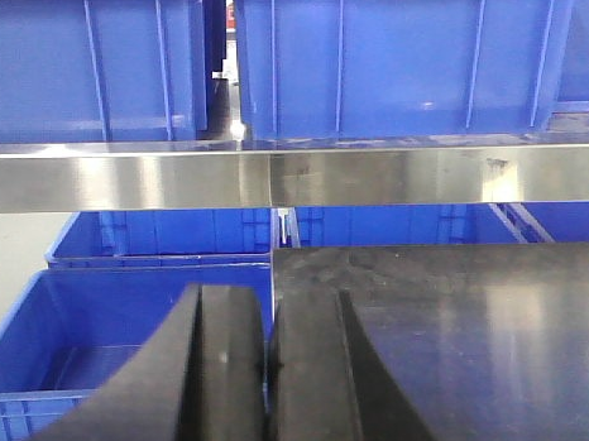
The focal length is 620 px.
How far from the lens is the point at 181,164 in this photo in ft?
1.937

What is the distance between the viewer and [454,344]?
0.496m

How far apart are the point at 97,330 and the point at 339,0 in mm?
768

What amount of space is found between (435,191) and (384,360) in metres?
0.203

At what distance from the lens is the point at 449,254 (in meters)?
0.624

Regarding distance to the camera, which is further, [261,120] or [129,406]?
[261,120]

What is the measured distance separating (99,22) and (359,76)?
0.260m

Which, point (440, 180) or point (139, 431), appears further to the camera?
point (440, 180)

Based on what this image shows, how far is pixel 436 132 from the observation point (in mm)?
662

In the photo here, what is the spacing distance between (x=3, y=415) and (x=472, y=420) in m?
0.628

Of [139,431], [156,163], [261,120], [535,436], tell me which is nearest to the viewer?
[139,431]

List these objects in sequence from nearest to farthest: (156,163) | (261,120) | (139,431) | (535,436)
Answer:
(139,431) < (535,436) < (156,163) < (261,120)

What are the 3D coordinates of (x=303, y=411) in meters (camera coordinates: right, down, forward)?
(0.001, 0.026, 0.086)

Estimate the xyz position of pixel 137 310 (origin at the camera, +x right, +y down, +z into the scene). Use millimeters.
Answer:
(-280, 160, 1105)

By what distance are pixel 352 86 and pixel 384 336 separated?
0.264 m

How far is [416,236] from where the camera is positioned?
1334 millimetres

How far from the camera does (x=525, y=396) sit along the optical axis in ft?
1.460

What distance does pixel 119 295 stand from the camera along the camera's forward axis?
1.093m

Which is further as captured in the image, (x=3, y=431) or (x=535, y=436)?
(x=3, y=431)

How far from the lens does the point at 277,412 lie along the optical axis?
3.40 inches

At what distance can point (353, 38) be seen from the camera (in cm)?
61.7

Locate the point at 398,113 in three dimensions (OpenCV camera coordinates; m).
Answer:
(0.107, -0.111, 0.652)

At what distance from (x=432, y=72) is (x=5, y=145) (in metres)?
0.435
